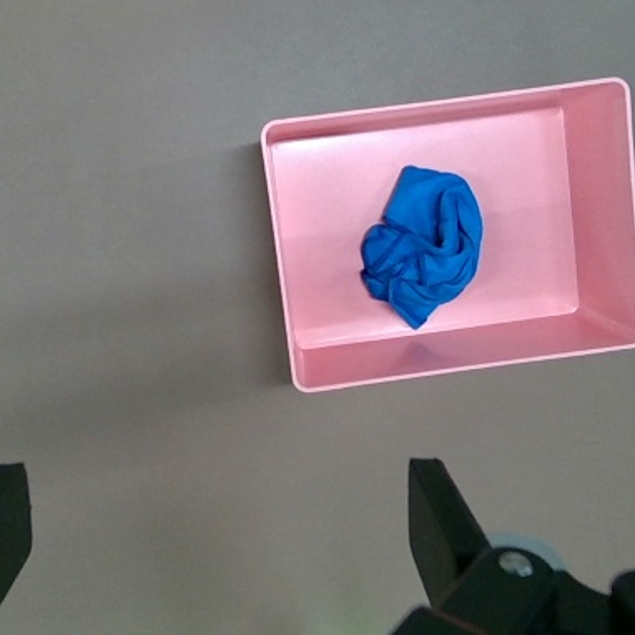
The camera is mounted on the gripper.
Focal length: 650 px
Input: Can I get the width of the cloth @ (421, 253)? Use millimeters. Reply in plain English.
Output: For the cloth @ (421, 253), the width is 102 millimeters.
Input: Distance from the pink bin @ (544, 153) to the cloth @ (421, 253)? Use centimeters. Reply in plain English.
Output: The distance separating the cloth @ (421, 253) and the pink bin @ (544, 153) is roughly 17.2 centimeters.
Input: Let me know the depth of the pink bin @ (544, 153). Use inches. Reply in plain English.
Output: The pink bin @ (544, 153) has a depth from the camera of 25.7 inches.
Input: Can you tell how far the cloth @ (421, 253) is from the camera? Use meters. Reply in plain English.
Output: The distance between the lens and the cloth @ (421, 253) is 0.618 meters.
